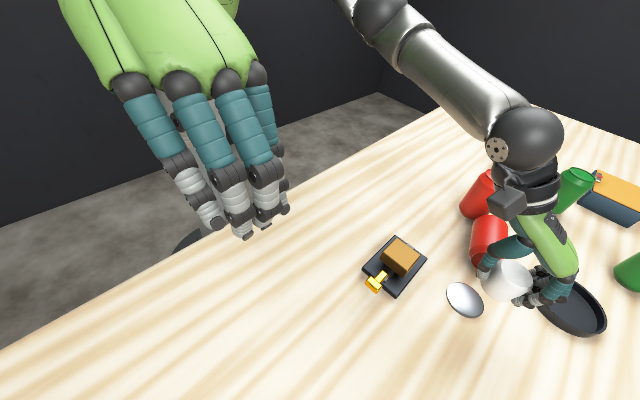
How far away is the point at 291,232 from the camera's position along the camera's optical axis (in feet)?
1.750

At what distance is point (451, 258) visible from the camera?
1.764 feet

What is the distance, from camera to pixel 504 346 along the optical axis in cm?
42.3

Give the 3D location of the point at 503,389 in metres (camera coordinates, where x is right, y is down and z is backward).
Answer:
(0.270, 0.279, -0.379)

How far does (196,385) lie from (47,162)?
1.549 metres

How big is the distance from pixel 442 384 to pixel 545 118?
14.67 inches

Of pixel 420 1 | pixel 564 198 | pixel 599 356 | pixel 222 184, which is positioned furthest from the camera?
pixel 420 1

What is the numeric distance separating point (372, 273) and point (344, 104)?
2586mm

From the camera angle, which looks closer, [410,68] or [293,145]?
[410,68]

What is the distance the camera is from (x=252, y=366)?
0.360 m

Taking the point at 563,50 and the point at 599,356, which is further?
the point at 563,50

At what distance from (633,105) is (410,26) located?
256.0 centimetres

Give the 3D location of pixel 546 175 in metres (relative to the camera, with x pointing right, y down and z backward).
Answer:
(0.265, -0.029, -0.301)

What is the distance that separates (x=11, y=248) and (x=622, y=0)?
147.54 inches

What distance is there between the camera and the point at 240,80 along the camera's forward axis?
135mm

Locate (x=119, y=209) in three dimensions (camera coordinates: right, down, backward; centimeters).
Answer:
(-111.7, 5.3, -143.4)

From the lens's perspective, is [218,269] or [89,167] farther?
[89,167]

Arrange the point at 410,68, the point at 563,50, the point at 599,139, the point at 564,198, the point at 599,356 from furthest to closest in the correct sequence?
the point at 563,50, the point at 599,139, the point at 564,198, the point at 599,356, the point at 410,68

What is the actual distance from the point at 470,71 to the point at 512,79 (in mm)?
2544

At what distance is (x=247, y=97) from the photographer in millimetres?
147

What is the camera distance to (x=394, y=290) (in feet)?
1.497

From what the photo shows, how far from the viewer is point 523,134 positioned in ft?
0.902

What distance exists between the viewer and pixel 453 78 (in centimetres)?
34.1
